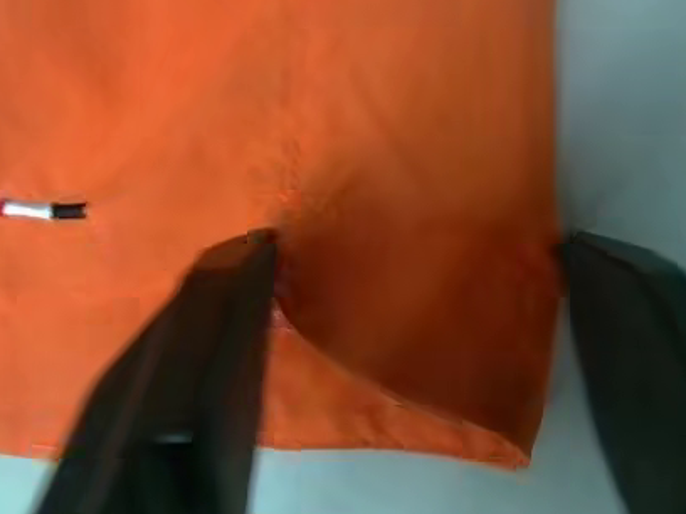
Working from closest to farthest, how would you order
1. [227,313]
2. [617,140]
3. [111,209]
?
1. [227,313]
2. [617,140]
3. [111,209]

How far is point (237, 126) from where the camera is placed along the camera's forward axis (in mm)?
109

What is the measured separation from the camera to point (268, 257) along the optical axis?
9.2 centimetres

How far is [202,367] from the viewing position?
0.228 feet

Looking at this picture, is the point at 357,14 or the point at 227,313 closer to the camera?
the point at 227,313

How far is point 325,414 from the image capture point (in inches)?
4.17

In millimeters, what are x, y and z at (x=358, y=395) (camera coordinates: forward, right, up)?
(105, 2, -22)

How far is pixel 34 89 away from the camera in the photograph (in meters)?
0.12

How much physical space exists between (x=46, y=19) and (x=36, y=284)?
53mm

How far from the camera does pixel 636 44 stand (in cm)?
9.4

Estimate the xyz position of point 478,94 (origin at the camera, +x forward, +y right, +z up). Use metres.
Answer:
(0.095, 0.020, 0.024)

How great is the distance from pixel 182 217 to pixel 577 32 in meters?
0.07

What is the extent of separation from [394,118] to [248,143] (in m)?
0.03

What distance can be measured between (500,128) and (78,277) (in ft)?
0.28

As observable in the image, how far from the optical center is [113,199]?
124 millimetres

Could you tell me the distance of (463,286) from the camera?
99mm

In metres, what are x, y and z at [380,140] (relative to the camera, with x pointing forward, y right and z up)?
(0.099, 0.006, 0.018)

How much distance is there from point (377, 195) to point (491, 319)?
0.03 meters

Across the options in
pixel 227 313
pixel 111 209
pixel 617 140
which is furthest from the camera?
pixel 111 209

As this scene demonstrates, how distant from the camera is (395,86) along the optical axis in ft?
0.32

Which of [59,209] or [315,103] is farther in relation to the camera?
[59,209]
